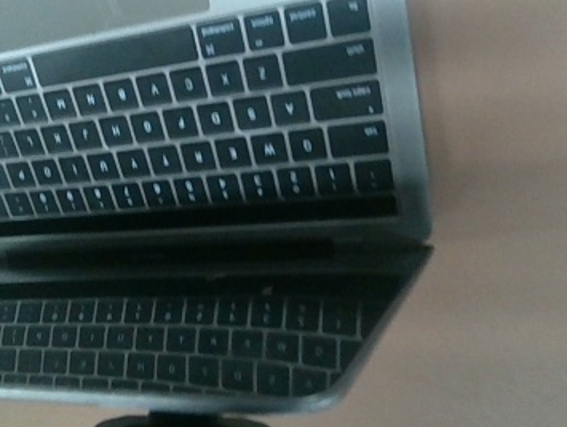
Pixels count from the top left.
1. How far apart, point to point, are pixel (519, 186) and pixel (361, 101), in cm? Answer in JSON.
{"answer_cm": 8.1}
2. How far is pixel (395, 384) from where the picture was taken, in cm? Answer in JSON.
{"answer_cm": 35.3}
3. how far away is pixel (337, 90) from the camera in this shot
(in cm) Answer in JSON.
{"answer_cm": 27.5}
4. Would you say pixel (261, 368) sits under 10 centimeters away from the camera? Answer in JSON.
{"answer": false}
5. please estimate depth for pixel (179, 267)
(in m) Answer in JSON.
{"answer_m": 0.289}
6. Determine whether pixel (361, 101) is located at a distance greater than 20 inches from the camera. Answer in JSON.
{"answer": false}
